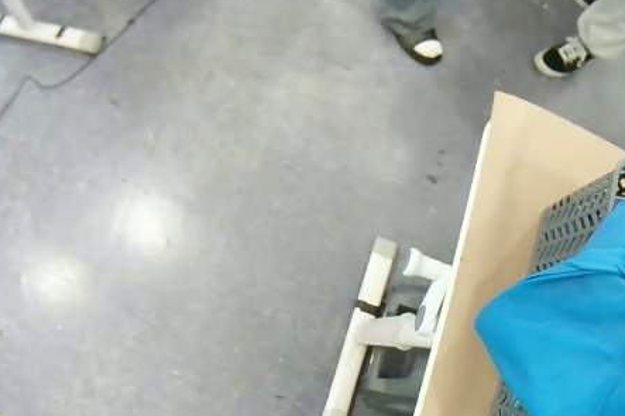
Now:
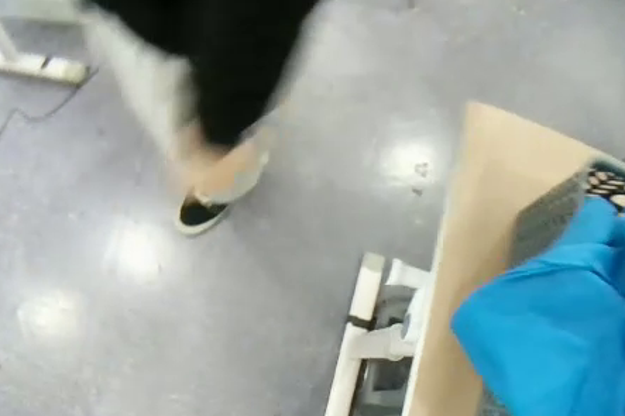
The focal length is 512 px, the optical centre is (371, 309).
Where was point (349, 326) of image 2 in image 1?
[356, 311]
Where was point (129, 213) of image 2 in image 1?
[139, 185]
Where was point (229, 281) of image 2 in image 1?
[237, 259]
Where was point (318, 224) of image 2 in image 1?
[330, 206]
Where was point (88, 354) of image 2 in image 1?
[90, 326]
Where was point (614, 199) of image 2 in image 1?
out of view
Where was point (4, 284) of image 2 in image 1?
[9, 251]
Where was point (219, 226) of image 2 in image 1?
[230, 203]
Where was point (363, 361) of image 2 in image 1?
[369, 347]
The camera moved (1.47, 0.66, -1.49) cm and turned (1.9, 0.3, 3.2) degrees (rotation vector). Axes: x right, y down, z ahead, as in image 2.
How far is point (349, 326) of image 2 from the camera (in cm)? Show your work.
Match in image 1: (356, 311)
Lens distortion: small
With the camera's turn undone = (356, 311) rotated by (-1.9, -0.3, -3.2) degrees = (354, 329)
Parallax in x = 354 - 349 = 5 px, too small to triangulate
Depth by eye ≈ 129.5 cm
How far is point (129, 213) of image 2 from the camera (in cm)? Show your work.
Match in image 1: (139, 185)
Lens distortion: too large to triangulate
Depth by eye ≈ 122.4 cm
